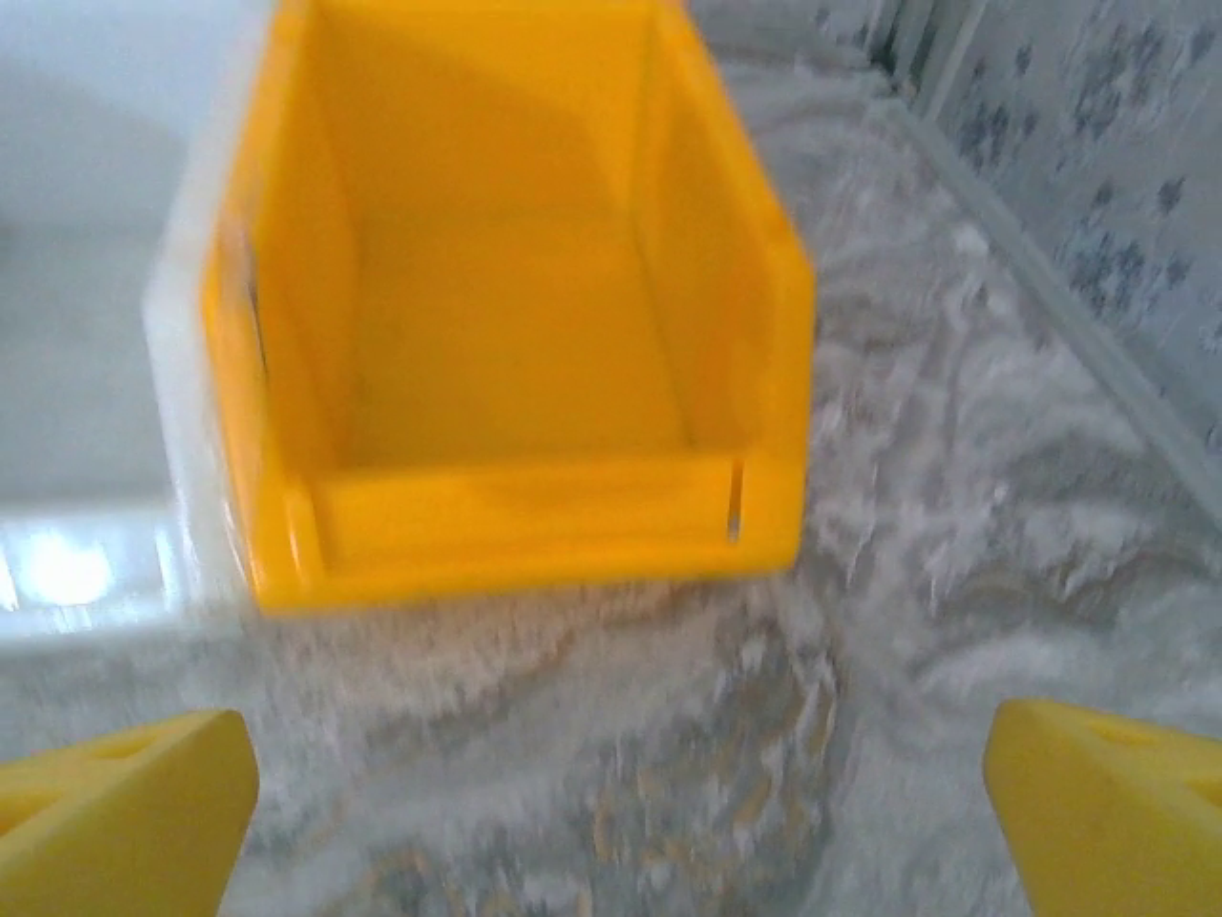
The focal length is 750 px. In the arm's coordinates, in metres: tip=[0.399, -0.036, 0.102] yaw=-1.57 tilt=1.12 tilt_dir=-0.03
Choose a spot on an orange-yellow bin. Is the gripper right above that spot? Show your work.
Orange-yellow bin: at (510, 285)
Going straight down, the gripper lands at: (600, 870)
Error right in the image ≈ -0.032 m
Error up in the image ≈ 0.180 m
Image right, in the arm's axes = (cos(yaw), sin(yaw)) = (cos(-1.57), sin(-1.57)) = (0.001, -1.000)
Image up, in the arm's axes = (-sin(yaw), cos(yaw)) = (1.000, 0.001)
Move = error right × image right + error up × image up = -0.032 × (0.001, -1.000) + 0.180 × (1.000, 0.001) = (0.180, 0.032) m
Goal = tip + move = (0.399, -0.036) + (0.180, 0.032) = (0.579, -0.004) m
Length of the move = √(0.180² + 0.032²) = 0.183 m
Lined up (within 0.02 m)? 0.183 ≥ 0.02, so no
